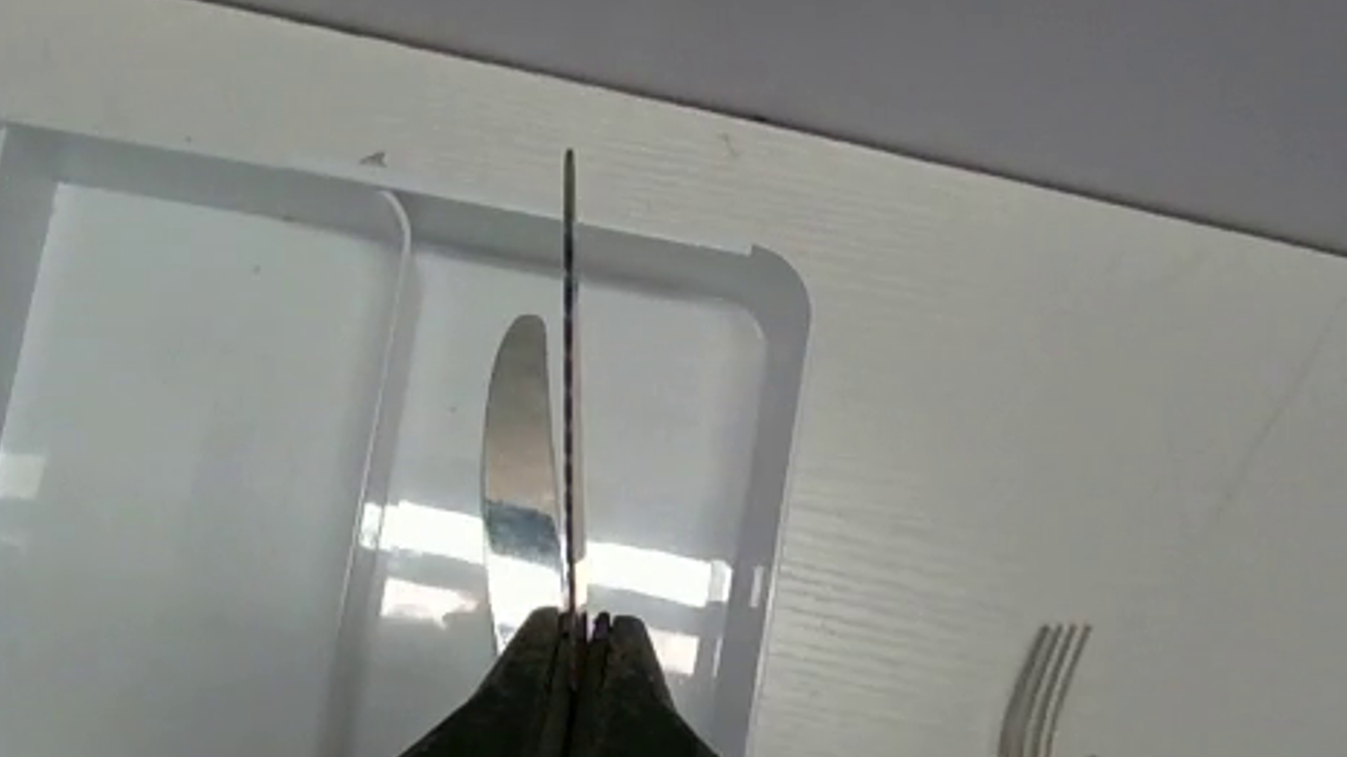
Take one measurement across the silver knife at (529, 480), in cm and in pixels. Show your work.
Actual span: about 2.0 cm
Opposite edges: (484, 484), (556, 479)
Apparent span = sqrt((556 - 484)^2 + (484 - 479)^2) = 72 px
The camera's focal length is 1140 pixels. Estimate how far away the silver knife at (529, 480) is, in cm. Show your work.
Depth = focal length * actual span / apparent span = 1140 * 2.0 / 72 = 31.7 cm
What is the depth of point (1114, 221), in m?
0.342
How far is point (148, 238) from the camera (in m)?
0.306
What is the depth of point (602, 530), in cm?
31.3
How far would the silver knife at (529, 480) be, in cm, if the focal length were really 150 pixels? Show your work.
Depth = focal length * actual span / apparent span = 150 * 2.0 / 72 = 4.2 cm
